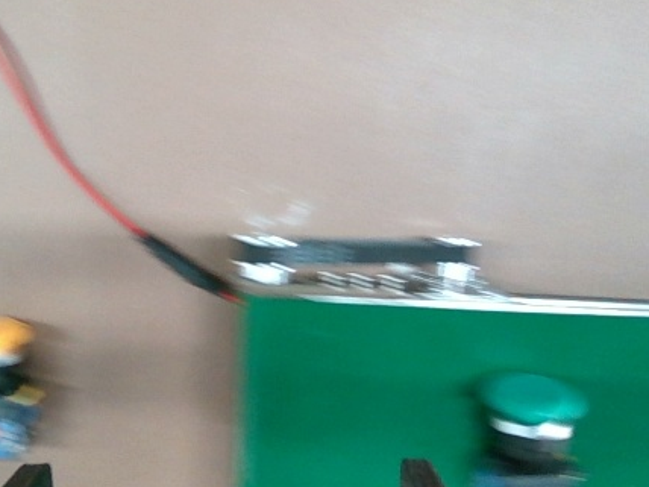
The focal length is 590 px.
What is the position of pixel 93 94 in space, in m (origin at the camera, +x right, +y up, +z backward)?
(-0.133, 0.085, -0.326)

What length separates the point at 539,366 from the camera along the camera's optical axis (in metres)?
0.294

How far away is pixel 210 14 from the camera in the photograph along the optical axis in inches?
12.78

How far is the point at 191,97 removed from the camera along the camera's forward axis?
331 mm

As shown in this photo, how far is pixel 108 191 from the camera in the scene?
0.335 meters

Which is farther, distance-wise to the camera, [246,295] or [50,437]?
[50,437]

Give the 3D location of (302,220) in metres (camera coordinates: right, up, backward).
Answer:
(-0.014, 0.013, -0.346)

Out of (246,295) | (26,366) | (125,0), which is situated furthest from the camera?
(26,366)

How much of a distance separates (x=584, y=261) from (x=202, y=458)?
0.262 metres

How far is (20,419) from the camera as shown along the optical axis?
329 mm

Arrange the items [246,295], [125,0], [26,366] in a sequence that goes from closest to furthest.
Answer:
[246,295], [125,0], [26,366]

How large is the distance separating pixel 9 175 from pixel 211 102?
0.127 metres

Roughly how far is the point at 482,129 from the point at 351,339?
0.483 ft

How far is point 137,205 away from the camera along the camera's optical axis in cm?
33.7

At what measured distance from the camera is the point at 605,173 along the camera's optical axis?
1.160ft

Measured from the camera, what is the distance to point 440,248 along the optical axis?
0.314 m

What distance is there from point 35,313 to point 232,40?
201 millimetres

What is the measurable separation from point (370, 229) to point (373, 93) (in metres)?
0.078

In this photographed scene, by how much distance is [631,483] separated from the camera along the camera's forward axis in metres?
0.304

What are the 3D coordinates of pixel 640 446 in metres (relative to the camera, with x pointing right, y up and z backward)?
(0.155, -0.100, -0.302)

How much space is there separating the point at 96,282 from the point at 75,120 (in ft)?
0.316

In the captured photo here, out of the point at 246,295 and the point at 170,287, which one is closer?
the point at 246,295

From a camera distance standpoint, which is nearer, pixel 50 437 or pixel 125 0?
pixel 125 0
